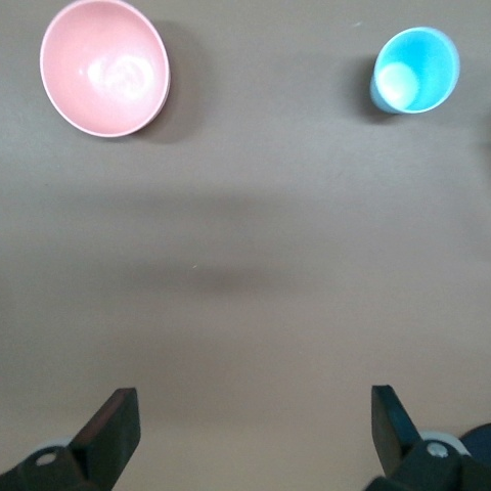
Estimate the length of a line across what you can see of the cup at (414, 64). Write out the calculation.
Real size ~ 8.1 cm
Edges: (414, 28), (414, 113)
Size in pixels = 113 - 28 = 85 px
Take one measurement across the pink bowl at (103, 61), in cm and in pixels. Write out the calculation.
Real size ~ 13.2 cm
Edges: (40, 68), (168, 68)
Size in pixels = 168 - 40 = 128 px
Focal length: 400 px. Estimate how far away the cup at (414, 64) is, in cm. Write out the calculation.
Depth = focal length * real size / size in pixels = 400 * 8.1 / 85 = 38.1 cm
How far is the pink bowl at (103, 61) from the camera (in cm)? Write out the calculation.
Depth = focal length * real size / size in pixels = 400 * 13.2 / 128 = 41.2 cm
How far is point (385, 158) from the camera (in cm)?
46.0
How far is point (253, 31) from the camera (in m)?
0.437
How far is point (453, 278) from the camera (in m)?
0.488
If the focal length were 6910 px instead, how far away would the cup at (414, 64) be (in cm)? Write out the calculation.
Depth = focal length * real size / size in pixels = 6910 * 8.1 / 85 = 658.5 cm
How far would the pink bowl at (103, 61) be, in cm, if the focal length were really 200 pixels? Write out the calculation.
Depth = focal length * real size / size in pixels = 200 * 13.2 / 128 = 20.6 cm
